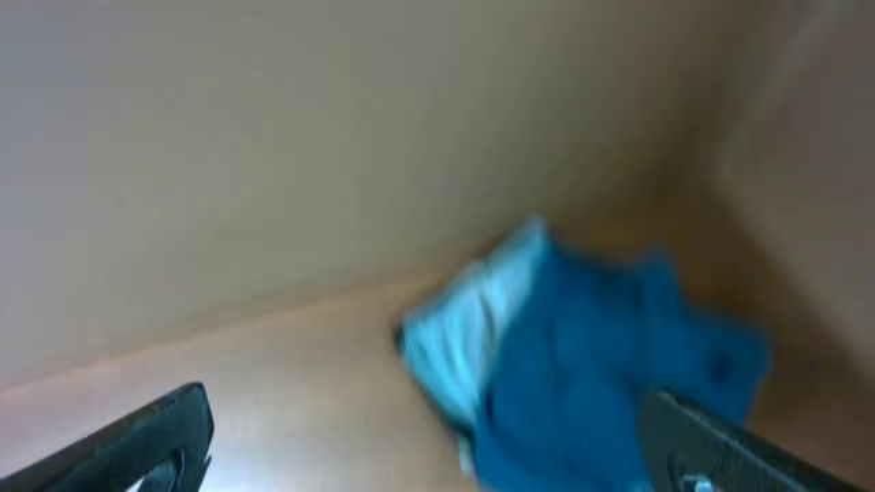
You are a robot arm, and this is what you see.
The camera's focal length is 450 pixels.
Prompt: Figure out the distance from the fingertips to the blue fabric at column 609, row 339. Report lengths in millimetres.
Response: Roughly 323 mm.

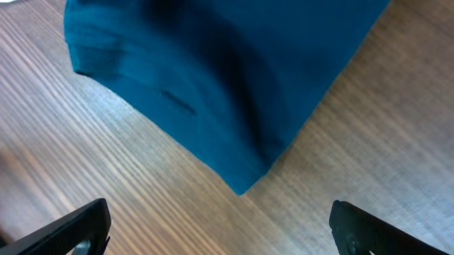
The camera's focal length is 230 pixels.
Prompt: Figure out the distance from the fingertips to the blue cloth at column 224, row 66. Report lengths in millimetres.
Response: Roughly 79 mm.

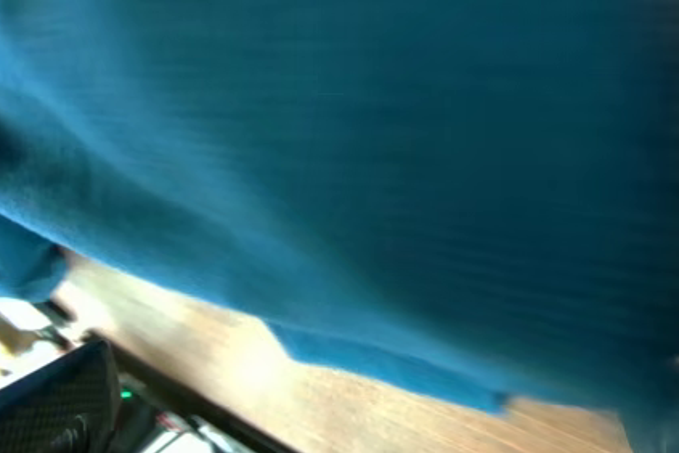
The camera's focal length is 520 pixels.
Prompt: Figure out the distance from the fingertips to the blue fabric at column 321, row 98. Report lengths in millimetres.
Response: Roughly 51 mm.

